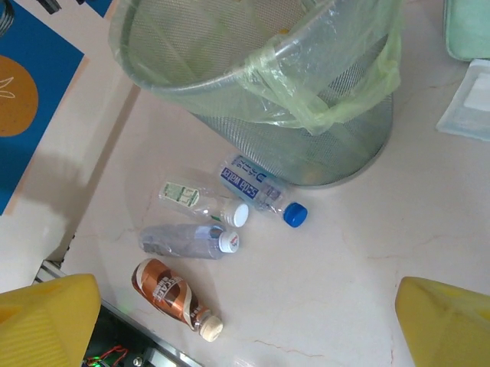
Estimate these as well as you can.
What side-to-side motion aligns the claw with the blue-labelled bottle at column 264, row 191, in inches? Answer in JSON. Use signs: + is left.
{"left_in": -1.0}

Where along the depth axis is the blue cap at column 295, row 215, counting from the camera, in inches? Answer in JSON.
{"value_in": 15.9}

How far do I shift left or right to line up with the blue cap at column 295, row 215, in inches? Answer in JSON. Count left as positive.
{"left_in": -2.6}

